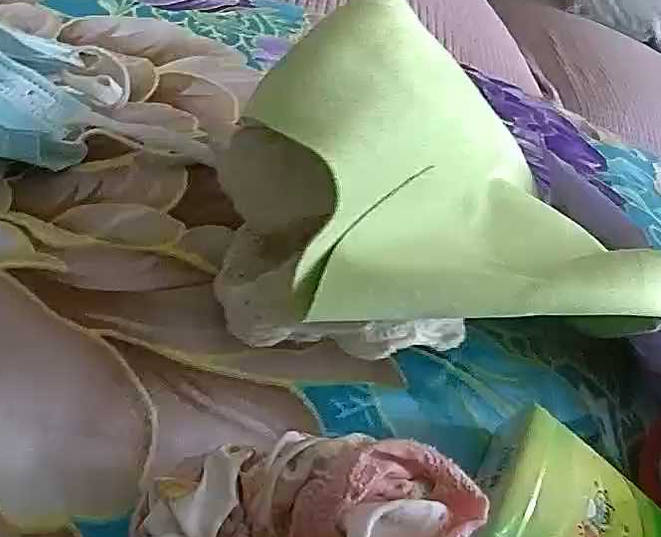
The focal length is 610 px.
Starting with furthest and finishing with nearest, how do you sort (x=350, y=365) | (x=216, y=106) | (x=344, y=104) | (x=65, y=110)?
1. (x=216, y=106)
2. (x=65, y=110)
3. (x=350, y=365)
4. (x=344, y=104)

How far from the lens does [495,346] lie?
0.197 m

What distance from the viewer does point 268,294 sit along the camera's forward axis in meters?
0.144

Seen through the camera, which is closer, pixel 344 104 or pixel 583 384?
pixel 344 104

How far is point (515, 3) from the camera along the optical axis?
0.725 m

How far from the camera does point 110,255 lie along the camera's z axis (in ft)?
0.568

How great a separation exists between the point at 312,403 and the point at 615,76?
0.546m

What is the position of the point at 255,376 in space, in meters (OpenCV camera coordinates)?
(-0.020, 0.028, 0.159)

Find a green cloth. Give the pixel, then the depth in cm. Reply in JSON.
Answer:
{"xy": [419, 164], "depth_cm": 13.5}

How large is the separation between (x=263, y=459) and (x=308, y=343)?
0.230 ft

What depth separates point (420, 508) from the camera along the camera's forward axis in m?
0.098

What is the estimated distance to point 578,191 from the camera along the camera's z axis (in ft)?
0.669

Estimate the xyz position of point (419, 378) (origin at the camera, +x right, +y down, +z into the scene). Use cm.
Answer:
(2.6, 3.1, 17.6)

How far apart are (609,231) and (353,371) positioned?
4.11 inches

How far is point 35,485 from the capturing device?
12.3 centimetres

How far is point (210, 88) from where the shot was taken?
26.0 centimetres

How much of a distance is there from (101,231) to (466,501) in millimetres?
132

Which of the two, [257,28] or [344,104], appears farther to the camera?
[257,28]
